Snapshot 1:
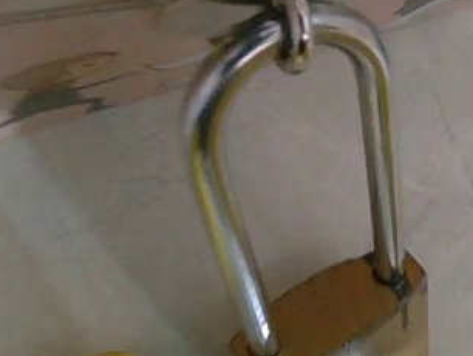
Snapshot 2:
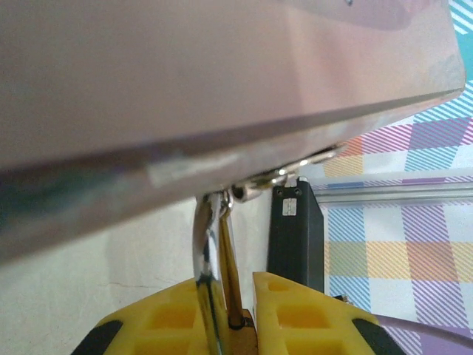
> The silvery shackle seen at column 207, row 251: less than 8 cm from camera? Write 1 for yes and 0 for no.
1
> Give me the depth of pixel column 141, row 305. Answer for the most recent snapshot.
Close to 7 cm.
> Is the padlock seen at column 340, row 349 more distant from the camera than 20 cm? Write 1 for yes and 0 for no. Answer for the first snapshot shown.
0
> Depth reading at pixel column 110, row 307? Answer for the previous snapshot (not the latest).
That's 10 cm.
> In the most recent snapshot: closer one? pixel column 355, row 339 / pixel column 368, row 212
Pixel column 355, row 339, I think.
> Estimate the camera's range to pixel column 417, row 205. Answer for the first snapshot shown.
Estimated at 11 cm.
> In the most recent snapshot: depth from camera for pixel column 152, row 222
About 23 cm from the camera.
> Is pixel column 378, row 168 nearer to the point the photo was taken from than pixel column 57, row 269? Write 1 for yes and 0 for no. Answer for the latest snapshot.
0
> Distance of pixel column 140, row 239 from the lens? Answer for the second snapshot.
Roughly 21 cm.
